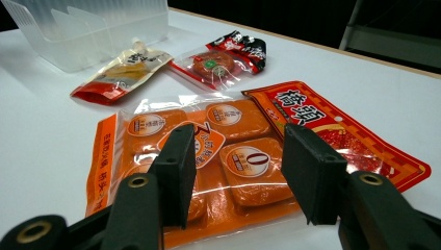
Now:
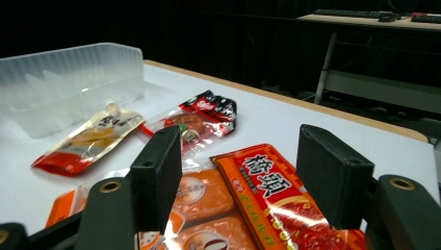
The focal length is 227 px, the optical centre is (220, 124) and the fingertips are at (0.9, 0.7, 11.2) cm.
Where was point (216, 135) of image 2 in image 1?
[247, 72]
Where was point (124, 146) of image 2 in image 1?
[155, 80]
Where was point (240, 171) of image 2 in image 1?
[273, 103]
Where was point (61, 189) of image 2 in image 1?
[102, 114]
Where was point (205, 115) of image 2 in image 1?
[234, 53]
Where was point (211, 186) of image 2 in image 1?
[247, 113]
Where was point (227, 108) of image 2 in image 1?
[256, 48]
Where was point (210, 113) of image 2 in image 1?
[239, 52]
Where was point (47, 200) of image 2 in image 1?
[90, 122]
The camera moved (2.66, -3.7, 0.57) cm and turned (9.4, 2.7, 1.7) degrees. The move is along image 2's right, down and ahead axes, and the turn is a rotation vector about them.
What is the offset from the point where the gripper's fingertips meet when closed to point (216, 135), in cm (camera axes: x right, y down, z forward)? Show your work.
In image 1: (247, 72)
Lens distortion: small
Corrected for the turn = (247, 72) rotated by (-9.4, -2.7, -1.7) degrees = (235, 110)
Parallax in y = 110 − 135 = -25 px
Pixels from centre = 110 − 124 = -14 px
Depth = (focal length × move down − pixels from centre × move ahead) ÷ parallax = (227 × (-3.7) − (-14) × 0.57) ÷ (-25) = (-839.9 − (-7.98)) ÷ (-25) = -831.92 ÷ (-25) = 33.3 cm
Right of the camera = (x − centre x) × depth ÷ focal length = (216 − 220) × 33.3 ÷ 227 = -0.6 cm
Down from the camera = (y − centre y) × depth ÷ focal length = (135 − 124) × 33.3 ÷ 227 = 1.6 cm
From the fingertips = (right, down, depth) − fingertips = (-0.6, 1.6, 33.3) − (0.9, 0.7, 11.2) = (-1.5, 0.9, 22.1) cm
Would closing now pinch that exact spot? no
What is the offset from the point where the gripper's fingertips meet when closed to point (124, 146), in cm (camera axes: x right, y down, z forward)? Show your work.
In image 1: (155, 80)
Lens distortion: small
Corrected for the turn = (155, 80) rotated by (-9.4, -2.7, -1.7) degrees = (144, 120)
Parallax in y = 120 − 146 = -26 px
Pixels from centre = 120 − 124 = -4 px
Depth = (focal length × move down − pixels from centre × move ahead) ÷ parallax = (227 × (-3.7) − (-4) × 0.57) ÷ (-26) = (-839.9 − (-2.28)) ÷ (-26) = -837.62 ÷ (-26) = 32.2 cm
Right of the camera = (x − centre x) × depth ÷ focal length = (124 − 220) × 32.2 ÷ 227 = -13.6 cm
Down from the camera = (y − centre y) × depth ÷ focal length = (146 − 124) × 32.2 ÷ 227 = 3.1 cm
From the fingertips = (right, down, depth) − fingertips = (-13.6, 3.1, 32.2) − (0.9, 0.7, 11.2) = (-14.5, 2.4, 21.0) cm
Would closing now pinch that exact spot? no
